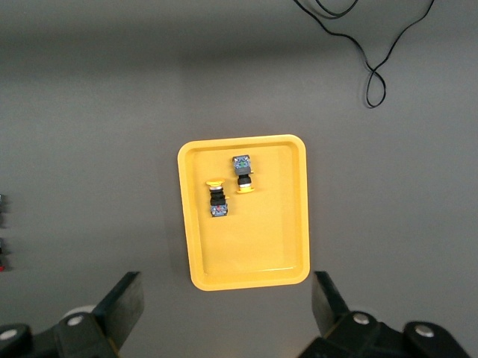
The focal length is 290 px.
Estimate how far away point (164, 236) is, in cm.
65.5
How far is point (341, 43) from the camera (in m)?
0.594
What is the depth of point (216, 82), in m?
0.603
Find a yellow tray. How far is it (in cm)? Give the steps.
Pixel: (255, 246)
Endpoints: (240, 138), (251, 286)
Apparent span = sqrt((251 - 240)^2 + (286 - 138)^2) = 148 px
Real span ≈ 33.2 cm
Depth = focal length * real span / apparent span = 290 * 33.2 / 148 = 65.1 cm
